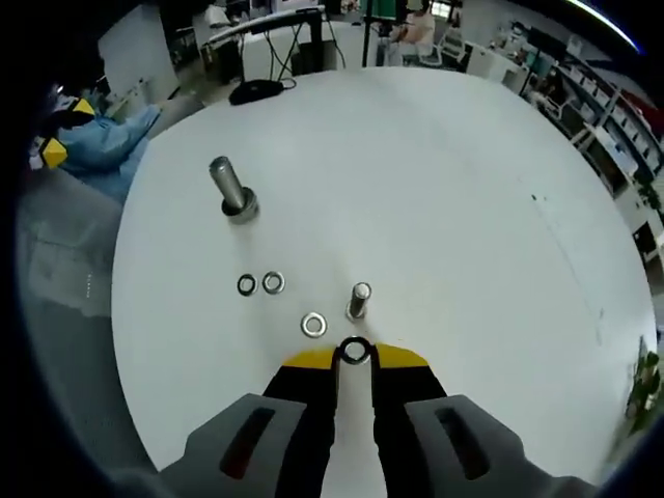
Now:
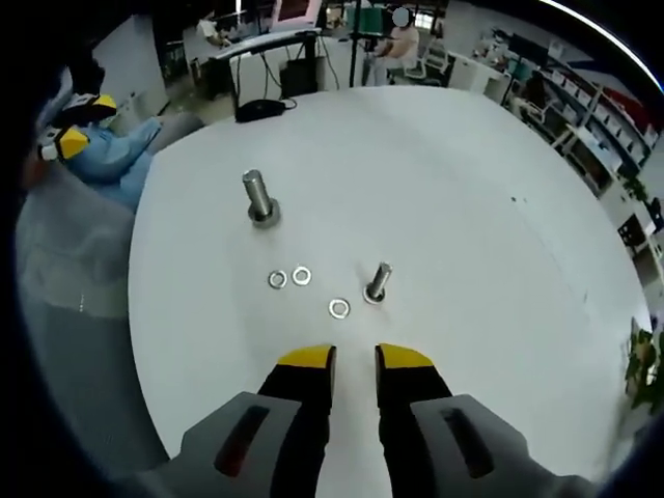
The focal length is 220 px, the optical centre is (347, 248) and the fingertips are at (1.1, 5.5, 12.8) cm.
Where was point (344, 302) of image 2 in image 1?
[320, 318]
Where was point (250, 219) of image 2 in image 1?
[223, 212]
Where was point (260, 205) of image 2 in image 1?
[233, 197]
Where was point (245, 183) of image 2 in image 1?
[211, 171]
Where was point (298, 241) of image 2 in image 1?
[275, 238]
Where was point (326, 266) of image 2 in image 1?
[303, 270]
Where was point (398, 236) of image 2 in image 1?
[393, 235]
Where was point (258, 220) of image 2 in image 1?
[231, 214]
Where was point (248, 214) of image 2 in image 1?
[222, 206]
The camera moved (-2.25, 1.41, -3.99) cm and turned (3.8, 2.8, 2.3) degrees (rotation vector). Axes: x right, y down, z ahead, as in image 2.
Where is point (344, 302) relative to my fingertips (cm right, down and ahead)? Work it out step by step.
Match in image 1: (320, 318)
Lens distortion: small
Without the rotation = (320, 318) rotated by (-3.8, -2.8, -2.3) degrees = (311, 336)
Shift in y = 336 - 302 = 34 px
Pixels from centre = 336 - 248 = 88 px
Depth = (focal length * move down - pixels from centre * move ahead) / shift = (220 * 1.41 - 88 * (-3.99)) / 34 = (310.2 - (-351.12)) / 34 = 661.32 / 34 = 19.5 cm
Right of the camera ~ -0.2 cm
Down from the camera ~ 5.0 cm
Offset = (right, down, depth) - fingertips = (-0.2, 5.0, 19.5) - (1.1, 5.5, 12.8) = (-1.3, -0.5, 6.7) cm
Is that point where the fingertips would close? no
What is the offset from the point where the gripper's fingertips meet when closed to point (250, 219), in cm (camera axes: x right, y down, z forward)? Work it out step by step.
Match in image 1: (223, 212)
Lens distortion: too large to triangulate
Depth by eye ~ 21.6 cm
Right of the camera ~ -10.3 cm
Down from the camera ~ -3.0 cm
Offset = (right, down, depth) - fingertips = (-10.3, -3.0, 21.6) - (1.1, 5.5, 12.8) = (-11.4, -8.5, 8.8) cm
Is that point where the fingertips would close? no
